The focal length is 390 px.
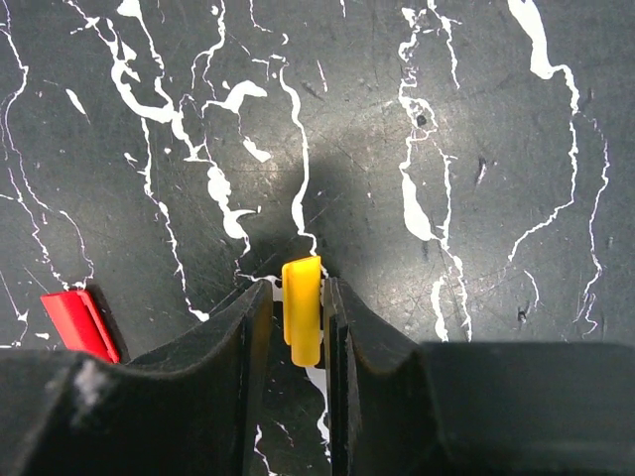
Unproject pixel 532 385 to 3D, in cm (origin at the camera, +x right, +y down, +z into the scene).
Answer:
(1.8, 1.2, 3.2)

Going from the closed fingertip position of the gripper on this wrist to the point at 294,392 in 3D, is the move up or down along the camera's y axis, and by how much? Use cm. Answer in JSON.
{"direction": "down", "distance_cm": 4.5}

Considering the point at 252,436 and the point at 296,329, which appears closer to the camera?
the point at 252,436

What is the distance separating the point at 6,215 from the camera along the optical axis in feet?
0.488

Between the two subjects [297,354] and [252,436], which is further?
[297,354]

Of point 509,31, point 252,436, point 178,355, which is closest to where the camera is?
point 178,355

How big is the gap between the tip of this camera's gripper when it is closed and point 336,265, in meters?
0.017

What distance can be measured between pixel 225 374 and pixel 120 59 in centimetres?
12.7

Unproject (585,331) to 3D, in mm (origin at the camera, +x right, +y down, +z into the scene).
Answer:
(107, 36, 155)

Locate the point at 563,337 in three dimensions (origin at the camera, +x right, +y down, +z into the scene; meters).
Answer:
(0.097, 0.038, 0.153)

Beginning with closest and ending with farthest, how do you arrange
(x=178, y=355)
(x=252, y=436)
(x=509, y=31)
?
(x=178, y=355)
(x=252, y=436)
(x=509, y=31)

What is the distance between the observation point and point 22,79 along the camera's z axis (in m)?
0.142

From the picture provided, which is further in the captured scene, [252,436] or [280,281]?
[280,281]

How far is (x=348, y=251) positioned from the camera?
15.0 cm

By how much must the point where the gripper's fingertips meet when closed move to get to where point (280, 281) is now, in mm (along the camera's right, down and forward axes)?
(-7, -1, 3)

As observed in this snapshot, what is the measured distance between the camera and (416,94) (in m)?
0.142

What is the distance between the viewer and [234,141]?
0.145 meters

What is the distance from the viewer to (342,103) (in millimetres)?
143

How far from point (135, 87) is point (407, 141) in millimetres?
102

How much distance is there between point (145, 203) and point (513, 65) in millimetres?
146

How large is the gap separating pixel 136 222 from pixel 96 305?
3.8 centimetres

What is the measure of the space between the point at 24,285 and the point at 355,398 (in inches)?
6.05

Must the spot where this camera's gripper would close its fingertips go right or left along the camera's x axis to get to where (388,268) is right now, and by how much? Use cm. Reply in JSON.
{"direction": "right", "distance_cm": 3.5}

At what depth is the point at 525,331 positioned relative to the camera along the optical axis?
15.5 cm

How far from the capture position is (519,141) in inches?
5.68

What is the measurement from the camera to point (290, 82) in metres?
0.142

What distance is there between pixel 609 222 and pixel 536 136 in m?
0.045
